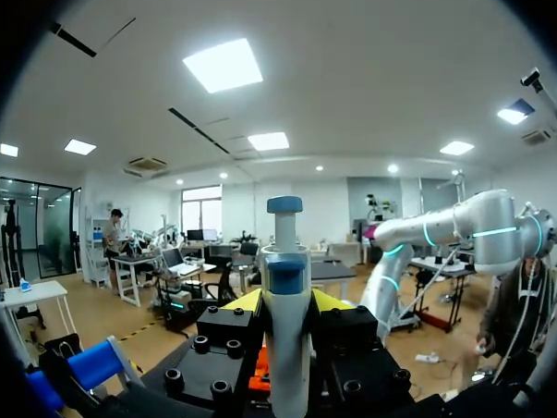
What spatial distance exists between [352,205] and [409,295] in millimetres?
3042

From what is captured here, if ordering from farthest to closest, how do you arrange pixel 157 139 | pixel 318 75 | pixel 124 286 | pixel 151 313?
pixel 124 286 > pixel 157 139 > pixel 151 313 > pixel 318 75

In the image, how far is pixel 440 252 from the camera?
279.7 centimetres

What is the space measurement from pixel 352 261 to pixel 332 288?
4.590 ft

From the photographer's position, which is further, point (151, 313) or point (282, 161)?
point (282, 161)

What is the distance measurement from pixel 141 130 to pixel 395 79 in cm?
328.3

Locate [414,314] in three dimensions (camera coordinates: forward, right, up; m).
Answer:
(1.700, 1.641, -1.270)

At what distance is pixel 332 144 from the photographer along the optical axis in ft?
11.121

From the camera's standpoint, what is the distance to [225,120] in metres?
2.416

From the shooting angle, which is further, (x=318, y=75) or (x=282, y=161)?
(x=282, y=161)

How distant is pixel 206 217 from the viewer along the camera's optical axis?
5656 mm

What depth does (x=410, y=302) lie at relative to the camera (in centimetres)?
220.9

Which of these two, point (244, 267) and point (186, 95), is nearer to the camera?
point (186, 95)

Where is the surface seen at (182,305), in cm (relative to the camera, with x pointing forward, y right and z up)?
(221.3, -132.7, -129.5)

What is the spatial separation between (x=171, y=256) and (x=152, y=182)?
3710mm

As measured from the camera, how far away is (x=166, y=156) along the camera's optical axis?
3299mm

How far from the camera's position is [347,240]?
4.987m

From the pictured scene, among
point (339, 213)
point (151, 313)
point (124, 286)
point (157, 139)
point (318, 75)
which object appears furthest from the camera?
point (339, 213)

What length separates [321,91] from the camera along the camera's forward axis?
6.108 feet

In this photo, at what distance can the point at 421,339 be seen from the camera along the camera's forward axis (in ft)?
4.218

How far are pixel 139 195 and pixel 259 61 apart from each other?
15.766 ft

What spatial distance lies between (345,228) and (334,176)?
146.3 cm

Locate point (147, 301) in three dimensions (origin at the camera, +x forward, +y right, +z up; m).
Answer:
(2.495, -2.234, -1.507)
